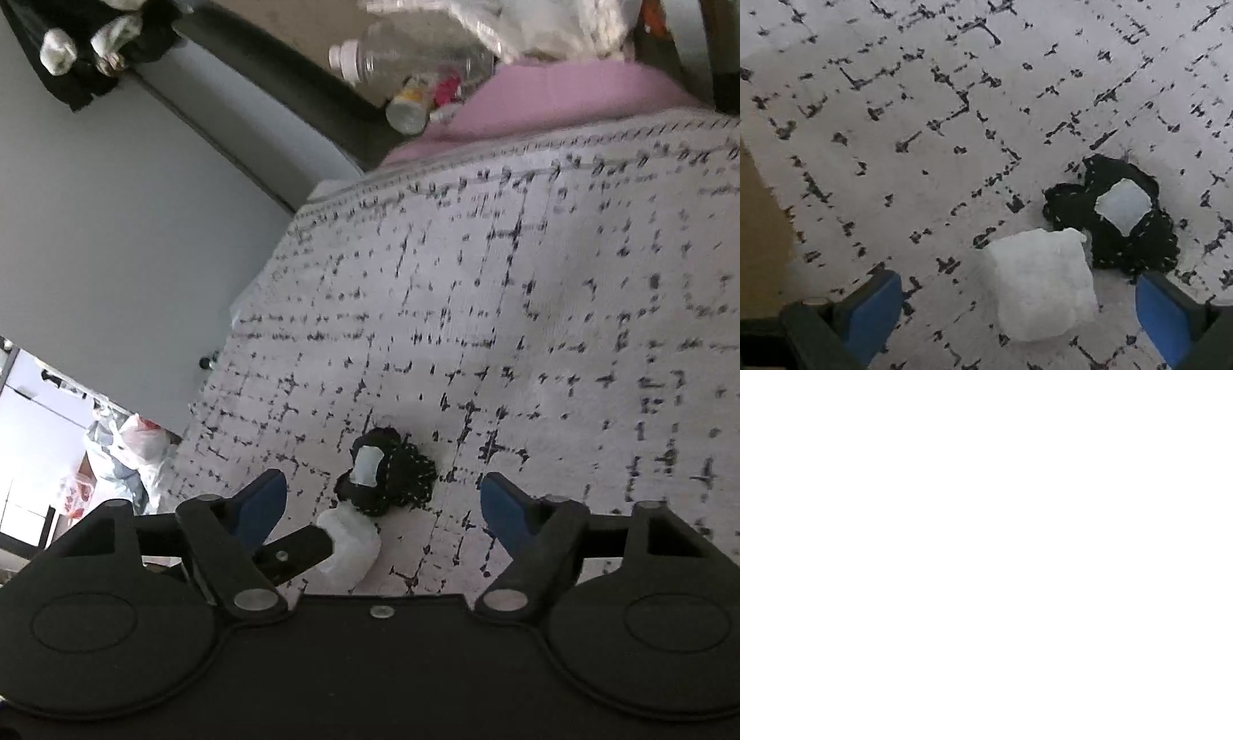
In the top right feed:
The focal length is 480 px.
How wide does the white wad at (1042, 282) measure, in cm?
Around 3.9 cm, I'd say.
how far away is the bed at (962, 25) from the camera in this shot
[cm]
Roughly 25.4 cm from the viewpoint.
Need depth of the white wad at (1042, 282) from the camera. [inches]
It's roughly 6.9 in from the lens.
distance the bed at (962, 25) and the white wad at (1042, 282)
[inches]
About 5.9 in apart.
